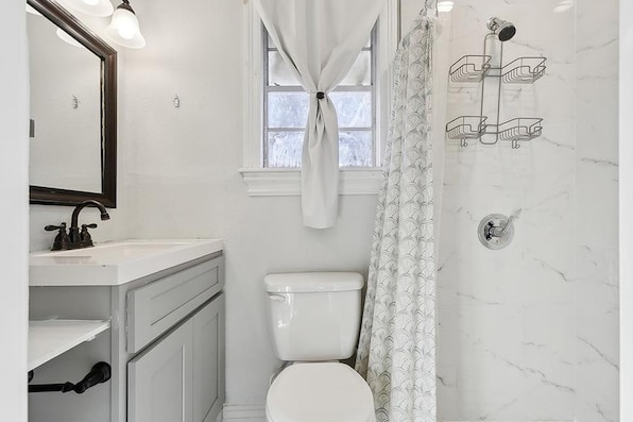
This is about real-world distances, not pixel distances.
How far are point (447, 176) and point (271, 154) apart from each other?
2.98 feet

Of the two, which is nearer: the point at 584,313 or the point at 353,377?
the point at 353,377

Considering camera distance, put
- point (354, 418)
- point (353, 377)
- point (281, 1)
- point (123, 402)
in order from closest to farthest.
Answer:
point (123, 402) → point (354, 418) → point (353, 377) → point (281, 1)

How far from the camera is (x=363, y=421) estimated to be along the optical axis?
1081mm

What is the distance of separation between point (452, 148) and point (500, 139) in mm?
246

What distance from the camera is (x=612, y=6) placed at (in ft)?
5.13

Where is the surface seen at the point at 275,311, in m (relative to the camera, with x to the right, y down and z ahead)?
(-0.18, 0.44, 1.52)

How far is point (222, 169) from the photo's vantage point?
5.78 feet

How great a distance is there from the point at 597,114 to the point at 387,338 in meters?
1.43

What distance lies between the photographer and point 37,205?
1198mm

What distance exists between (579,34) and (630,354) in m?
1.97

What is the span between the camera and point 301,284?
59.8 inches

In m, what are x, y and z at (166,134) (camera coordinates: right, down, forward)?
(-0.76, -0.38, 1.75)

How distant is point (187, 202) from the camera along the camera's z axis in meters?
1.75

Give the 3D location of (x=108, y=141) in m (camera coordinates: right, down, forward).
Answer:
(-0.94, -0.31, 1.57)

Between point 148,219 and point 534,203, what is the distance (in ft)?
6.39

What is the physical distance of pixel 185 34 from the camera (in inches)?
68.8

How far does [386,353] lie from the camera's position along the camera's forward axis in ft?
4.78

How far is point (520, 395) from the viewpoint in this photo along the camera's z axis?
1.77 m

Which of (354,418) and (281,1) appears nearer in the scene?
(354,418)

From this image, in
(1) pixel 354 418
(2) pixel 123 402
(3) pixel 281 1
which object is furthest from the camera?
(3) pixel 281 1

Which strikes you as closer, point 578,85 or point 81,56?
point 81,56

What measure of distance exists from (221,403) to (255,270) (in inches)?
25.6
